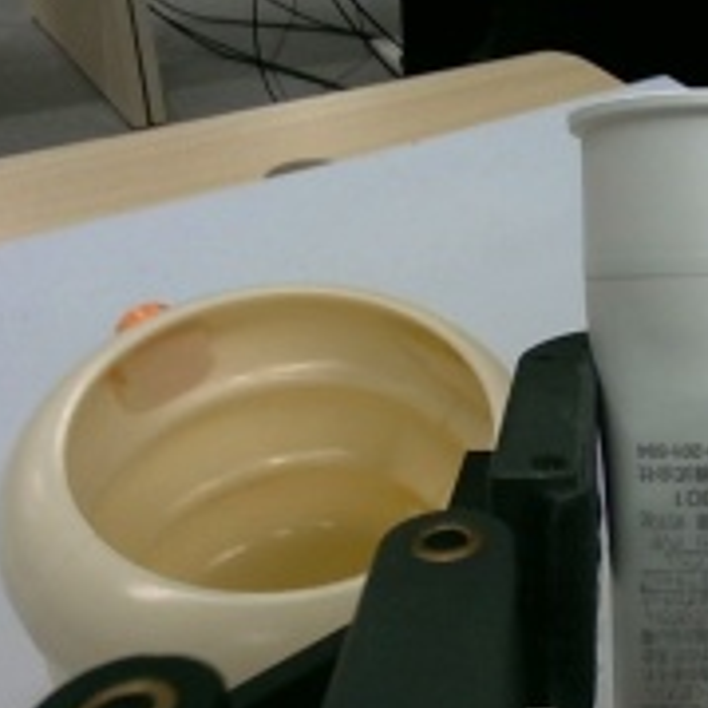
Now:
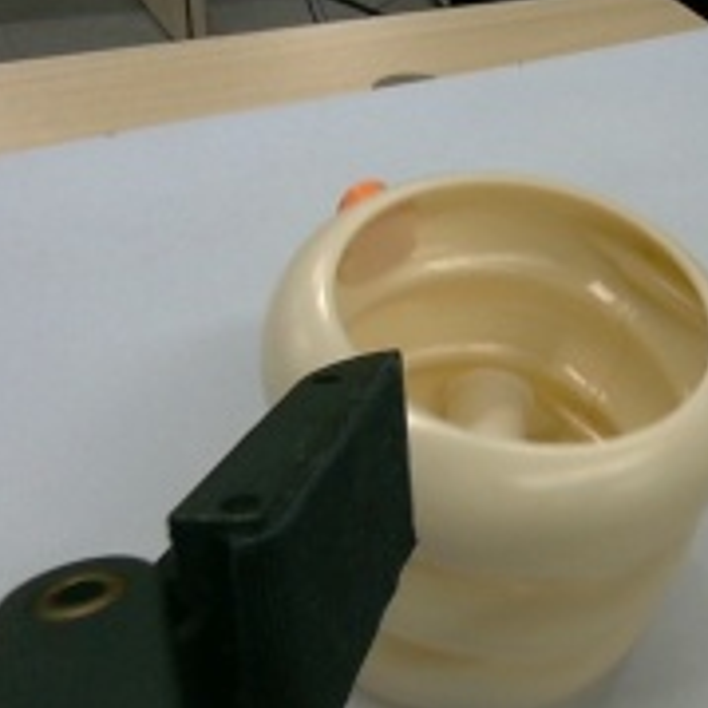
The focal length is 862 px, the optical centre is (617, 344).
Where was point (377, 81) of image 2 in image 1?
[271, 169]
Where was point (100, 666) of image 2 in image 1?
on the gripper
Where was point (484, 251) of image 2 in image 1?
[290, 361]
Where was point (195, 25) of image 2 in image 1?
[154, 111]
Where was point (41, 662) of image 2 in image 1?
on the gripper
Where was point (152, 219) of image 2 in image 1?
[7, 336]
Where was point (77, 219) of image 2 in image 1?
out of view
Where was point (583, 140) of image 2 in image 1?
[475, 215]
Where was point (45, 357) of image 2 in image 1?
out of view
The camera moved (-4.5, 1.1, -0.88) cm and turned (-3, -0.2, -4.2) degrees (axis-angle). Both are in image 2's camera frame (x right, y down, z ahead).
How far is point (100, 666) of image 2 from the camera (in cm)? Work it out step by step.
Same point in image 1: it moves with the camera, so can't triangulate
Depth ≈ 5.6 cm
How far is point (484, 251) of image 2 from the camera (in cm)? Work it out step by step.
Same point in image 1: (290, 361)
Lens distortion: small
Corrected for the turn = (290, 361) rotated by (3, 0.2, 4.2) degrees = (294, 292)
Disparity in x = 294 − 484 = -190 px
Pixels from centre = 294 − 617 = -323 px
Depth = (focal length × move right − pixels from centre × move ahead) ÷ disparity = (862 × (-4.5) − (-323) × (-0.88)) ÷ (-190) = (-3879 − 284.24) ÷ (-190) = -4163.24 ÷ (-190) = 21.9 cm
